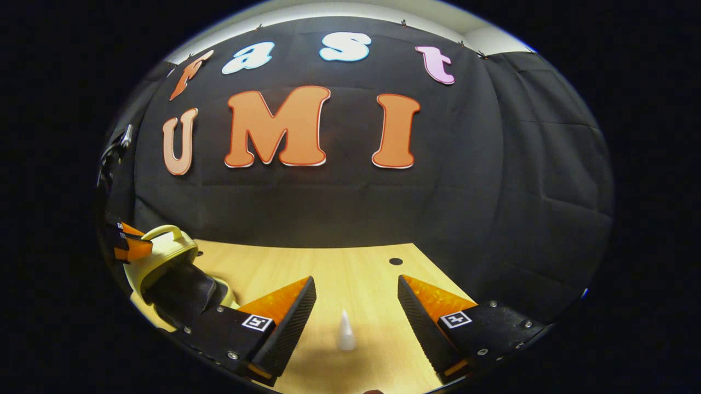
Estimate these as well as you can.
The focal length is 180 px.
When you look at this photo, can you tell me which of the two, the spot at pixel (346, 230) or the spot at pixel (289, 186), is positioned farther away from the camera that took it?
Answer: The spot at pixel (346, 230).
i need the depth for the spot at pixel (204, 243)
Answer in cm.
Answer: 59.1 centimeters.
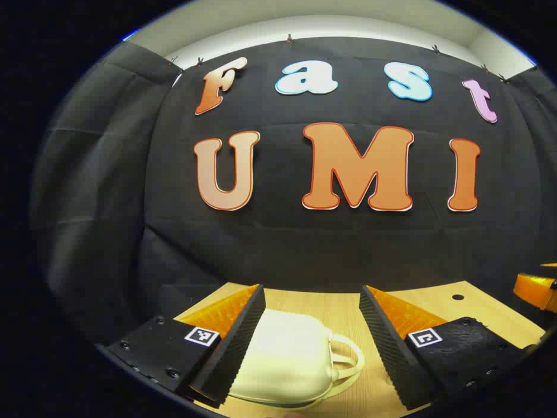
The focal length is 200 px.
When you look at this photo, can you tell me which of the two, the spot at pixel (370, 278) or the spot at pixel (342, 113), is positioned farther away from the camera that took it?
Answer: The spot at pixel (370, 278).
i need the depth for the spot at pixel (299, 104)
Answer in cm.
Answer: 62.5 centimeters.
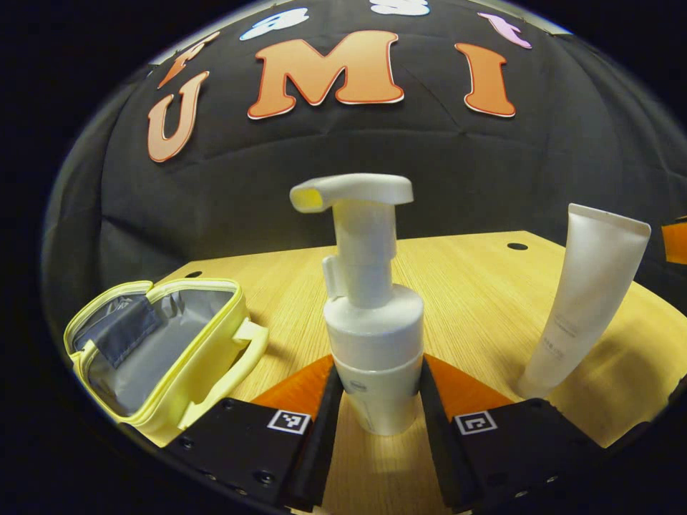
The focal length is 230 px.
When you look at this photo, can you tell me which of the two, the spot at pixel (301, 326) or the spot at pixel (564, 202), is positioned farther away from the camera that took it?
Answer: The spot at pixel (564, 202).
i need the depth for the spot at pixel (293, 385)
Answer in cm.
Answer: 10.0 centimeters.
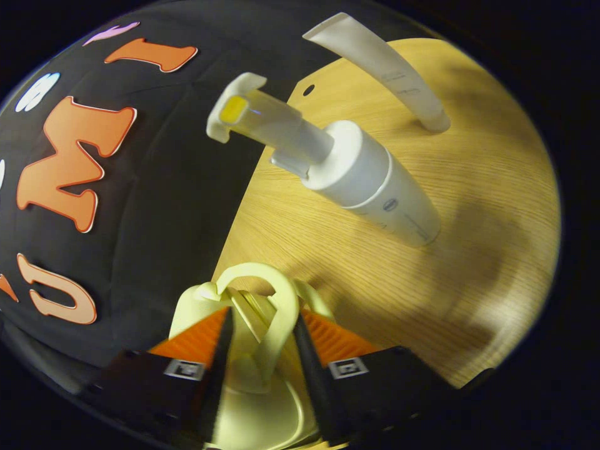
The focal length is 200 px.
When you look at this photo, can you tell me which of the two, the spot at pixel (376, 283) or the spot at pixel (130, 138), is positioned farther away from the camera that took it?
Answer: The spot at pixel (130, 138).
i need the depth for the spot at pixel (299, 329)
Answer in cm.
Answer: 10.7 centimeters.
